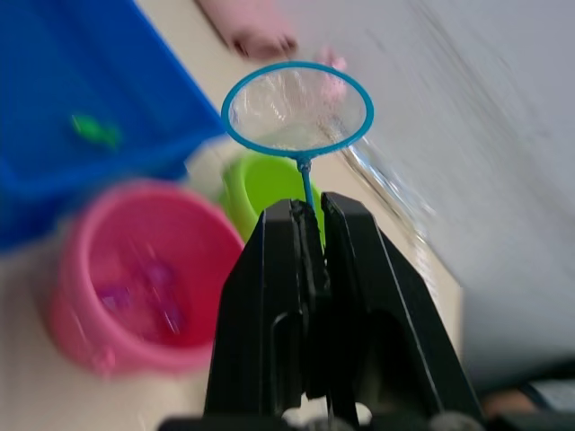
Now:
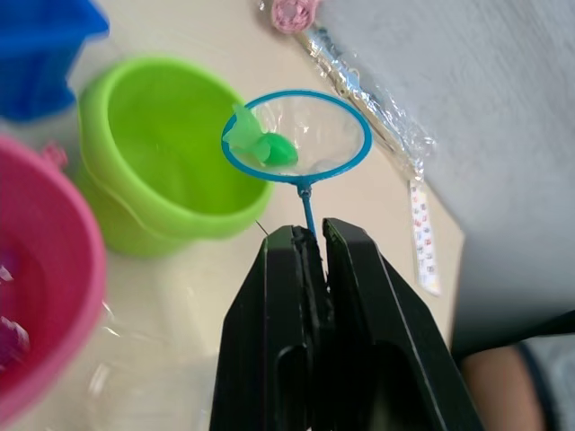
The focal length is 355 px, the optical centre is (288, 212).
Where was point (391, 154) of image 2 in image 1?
[396, 218]
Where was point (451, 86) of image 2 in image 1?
[443, 163]
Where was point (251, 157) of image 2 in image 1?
hidden
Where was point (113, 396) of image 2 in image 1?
hidden
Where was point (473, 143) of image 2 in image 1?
[464, 209]
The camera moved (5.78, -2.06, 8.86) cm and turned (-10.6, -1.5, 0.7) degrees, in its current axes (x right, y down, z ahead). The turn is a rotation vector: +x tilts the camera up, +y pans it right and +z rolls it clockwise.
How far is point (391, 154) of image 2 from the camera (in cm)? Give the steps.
In image 1: (396, 218)
Lens distortion: small
Corrected for the turn = (396, 218) rotated by (10.6, 1.5, -0.7) degrees = (408, 150)
Disparity in x = 408 − 391 = 17 px
Pixels from centre = 408 − 288 = 120 px
Depth = (focal length × move right − pixels from centre × move ahead) ÷ disparity = (355 × 5.78 − 120 × 8.86) ÷ 17 = (2051.9 − 1063.2) ÷ 17 = 988.7 ÷ 17 = 58.2 cm
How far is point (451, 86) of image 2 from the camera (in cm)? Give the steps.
In image 1: (443, 163)
Lens distortion: small
Corrected for the turn = (443, 163) rotated by (10.6, 1.5, -0.7) degrees = (460, 90)
Disparity in x = 460 − 451 = 9 px, too small to triangulate
Depth by eye ≈ 58.5 cm
